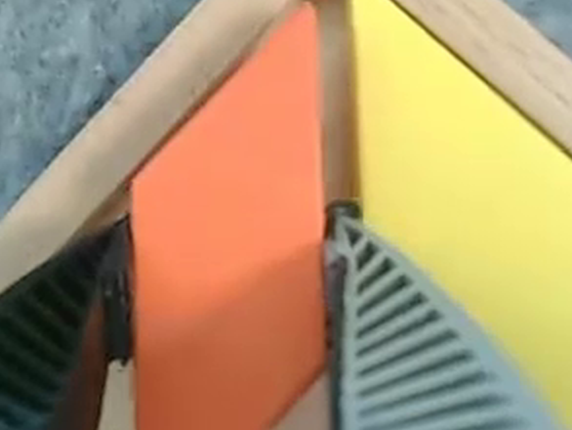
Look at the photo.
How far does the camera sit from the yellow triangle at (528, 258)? 5 inches
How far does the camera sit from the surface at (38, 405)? 4 inches
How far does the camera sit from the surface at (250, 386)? 5 inches
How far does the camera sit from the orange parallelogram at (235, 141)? 5 inches
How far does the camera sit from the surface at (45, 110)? 5 inches
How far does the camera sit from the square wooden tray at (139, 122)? 5 inches
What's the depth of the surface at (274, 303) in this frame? 5 inches
